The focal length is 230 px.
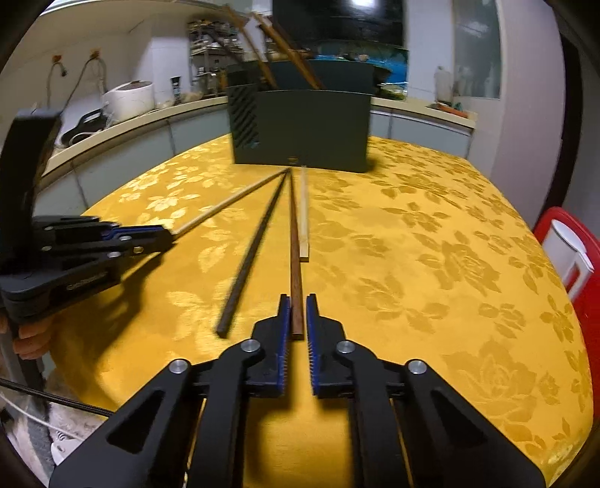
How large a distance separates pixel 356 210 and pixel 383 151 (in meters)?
0.26

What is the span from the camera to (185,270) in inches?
6.14

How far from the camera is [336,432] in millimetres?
75

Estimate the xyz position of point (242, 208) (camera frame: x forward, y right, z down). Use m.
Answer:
(0.226, -0.055, -0.038)

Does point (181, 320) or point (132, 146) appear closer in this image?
point (181, 320)

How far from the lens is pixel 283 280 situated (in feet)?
0.49

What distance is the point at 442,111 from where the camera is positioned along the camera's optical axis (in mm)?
720

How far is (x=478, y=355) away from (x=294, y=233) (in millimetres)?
162

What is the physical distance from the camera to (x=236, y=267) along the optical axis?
15.9 cm

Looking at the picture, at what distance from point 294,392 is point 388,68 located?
1.64 m

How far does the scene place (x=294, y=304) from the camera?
0.420ft

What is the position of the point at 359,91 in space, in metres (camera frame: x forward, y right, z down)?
(0.266, 0.087, -0.221)

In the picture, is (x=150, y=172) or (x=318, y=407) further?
(x=150, y=172)

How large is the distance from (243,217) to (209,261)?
63mm

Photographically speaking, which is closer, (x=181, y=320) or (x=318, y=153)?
(x=181, y=320)

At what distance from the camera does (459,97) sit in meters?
0.83

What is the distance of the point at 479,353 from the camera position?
0.10m
